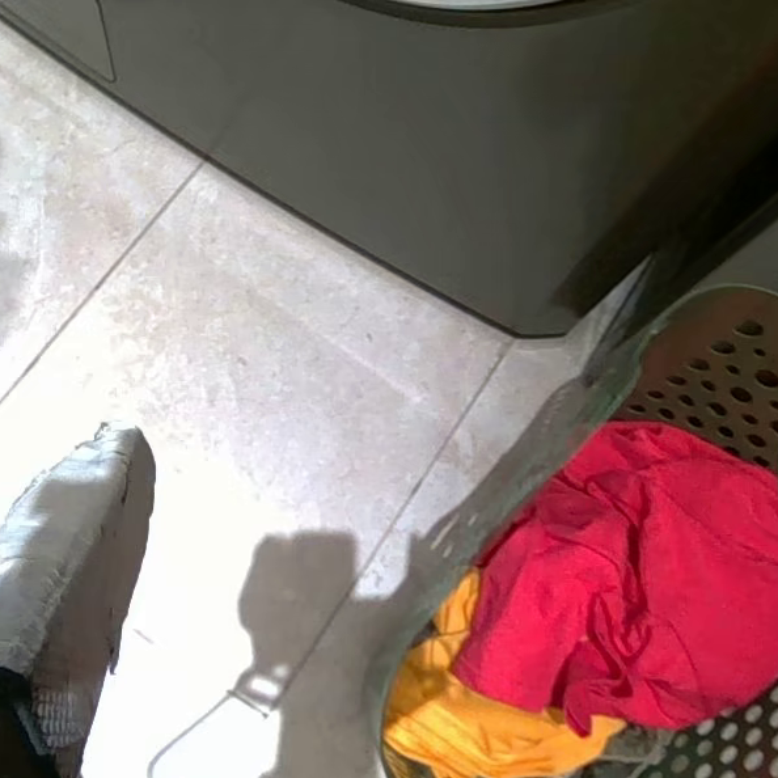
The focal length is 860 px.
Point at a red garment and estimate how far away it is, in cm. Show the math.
Position in the image: (650, 587)
Opposite edges: (597, 713), (705, 441)
Size in pixels = √((705 - 597)² + (713 - 441)²) = 293 px
Real size ≈ 22.3 cm
Distance from the camera = focal length × real size / size in pixels = 860 × 22.3 / 293 = 65.5 cm
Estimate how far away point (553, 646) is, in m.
0.612
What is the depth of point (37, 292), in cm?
73.0
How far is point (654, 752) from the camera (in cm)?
65.1
